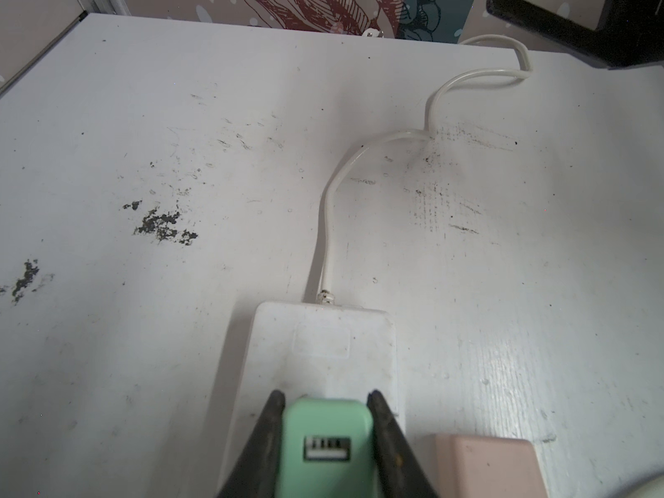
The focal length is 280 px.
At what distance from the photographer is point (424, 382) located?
16.8cm

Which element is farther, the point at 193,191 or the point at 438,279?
the point at 193,191

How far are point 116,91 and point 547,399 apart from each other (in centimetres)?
43.1

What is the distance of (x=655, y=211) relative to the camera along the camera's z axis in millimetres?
231

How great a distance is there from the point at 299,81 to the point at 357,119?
8.1 centimetres

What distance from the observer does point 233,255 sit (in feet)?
0.655

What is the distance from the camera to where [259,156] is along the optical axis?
0.800 feet

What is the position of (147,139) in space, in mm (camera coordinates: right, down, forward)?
(-169, -94, 249)

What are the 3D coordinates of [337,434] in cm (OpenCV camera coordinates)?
(0.1, 4.5, 7.4)

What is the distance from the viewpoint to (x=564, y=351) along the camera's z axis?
0.179m

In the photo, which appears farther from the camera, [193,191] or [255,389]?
[193,191]

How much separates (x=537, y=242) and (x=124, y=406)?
29.0cm

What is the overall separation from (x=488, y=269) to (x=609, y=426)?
99mm

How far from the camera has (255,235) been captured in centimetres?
20.8

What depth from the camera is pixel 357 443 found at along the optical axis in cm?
7.4

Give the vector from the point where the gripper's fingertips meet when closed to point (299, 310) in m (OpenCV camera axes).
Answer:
(-0.015, -0.018, 0.057)

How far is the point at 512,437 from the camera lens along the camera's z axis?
15.8cm

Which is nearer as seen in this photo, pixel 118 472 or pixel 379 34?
pixel 118 472

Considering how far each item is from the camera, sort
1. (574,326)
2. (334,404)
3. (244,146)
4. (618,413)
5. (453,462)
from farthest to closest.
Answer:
(244,146)
(574,326)
(618,413)
(453,462)
(334,404)

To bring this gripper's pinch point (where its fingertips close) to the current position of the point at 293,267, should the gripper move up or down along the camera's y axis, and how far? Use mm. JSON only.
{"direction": "up", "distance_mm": 37}

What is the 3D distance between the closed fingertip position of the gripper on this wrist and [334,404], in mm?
21

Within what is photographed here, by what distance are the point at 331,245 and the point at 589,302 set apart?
179mm

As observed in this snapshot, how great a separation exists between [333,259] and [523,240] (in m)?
0.144

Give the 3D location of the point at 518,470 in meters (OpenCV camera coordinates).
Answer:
(0.084, 0.093, 0.131)

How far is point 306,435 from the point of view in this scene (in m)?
0.074

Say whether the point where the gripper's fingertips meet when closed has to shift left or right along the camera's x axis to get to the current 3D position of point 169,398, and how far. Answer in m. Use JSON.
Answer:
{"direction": "left", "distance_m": 0.090}

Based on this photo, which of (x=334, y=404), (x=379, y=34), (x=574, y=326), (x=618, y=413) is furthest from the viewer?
(x=379, y=34)
